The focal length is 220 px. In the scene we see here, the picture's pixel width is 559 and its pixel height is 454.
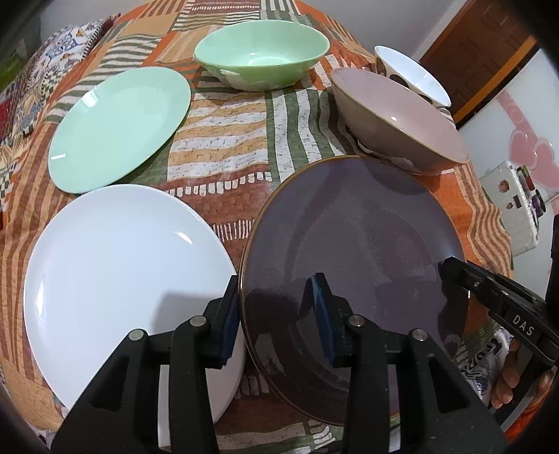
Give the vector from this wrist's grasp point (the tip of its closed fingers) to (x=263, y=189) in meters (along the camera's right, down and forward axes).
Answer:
(-0.011, -0.060, 0.015)

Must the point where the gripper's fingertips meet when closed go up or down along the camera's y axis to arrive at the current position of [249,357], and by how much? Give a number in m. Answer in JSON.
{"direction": "down", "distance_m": 0.044}

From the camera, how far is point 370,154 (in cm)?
16.7

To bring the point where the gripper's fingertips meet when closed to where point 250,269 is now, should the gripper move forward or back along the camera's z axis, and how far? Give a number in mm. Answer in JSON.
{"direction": "back", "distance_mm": 22}

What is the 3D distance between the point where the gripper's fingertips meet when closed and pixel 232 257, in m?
0.03

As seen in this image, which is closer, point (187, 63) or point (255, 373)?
point (255, 373)

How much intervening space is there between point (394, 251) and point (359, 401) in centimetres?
12.3

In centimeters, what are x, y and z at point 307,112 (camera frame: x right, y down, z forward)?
(2.5, -10.2, 17.4)

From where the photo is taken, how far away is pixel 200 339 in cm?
6.7

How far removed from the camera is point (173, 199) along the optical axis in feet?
0.45

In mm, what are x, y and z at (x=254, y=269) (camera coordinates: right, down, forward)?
(-13, 22, 109)

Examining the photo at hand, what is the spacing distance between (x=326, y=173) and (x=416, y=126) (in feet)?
0.51

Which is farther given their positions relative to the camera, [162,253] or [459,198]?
[459,198]

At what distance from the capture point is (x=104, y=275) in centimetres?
11.5

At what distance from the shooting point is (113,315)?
10.7 centimetres

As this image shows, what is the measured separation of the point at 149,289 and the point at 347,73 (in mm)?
261

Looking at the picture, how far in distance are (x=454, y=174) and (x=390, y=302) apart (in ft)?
0.60

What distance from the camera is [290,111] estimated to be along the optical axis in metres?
0.17

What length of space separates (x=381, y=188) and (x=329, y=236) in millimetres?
62

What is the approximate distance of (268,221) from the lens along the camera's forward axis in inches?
4.72

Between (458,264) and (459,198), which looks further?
(459,198)

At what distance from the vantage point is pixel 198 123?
0.17m

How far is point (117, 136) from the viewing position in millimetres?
155

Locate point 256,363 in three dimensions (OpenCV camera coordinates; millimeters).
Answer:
(-12, 69, 91)

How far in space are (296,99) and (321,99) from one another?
0.096ft

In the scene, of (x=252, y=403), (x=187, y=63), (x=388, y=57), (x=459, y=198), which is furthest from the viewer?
(x=388, y=57)

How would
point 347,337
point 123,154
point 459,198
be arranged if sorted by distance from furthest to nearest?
point 459,198 → point 123,154 → point 347,337
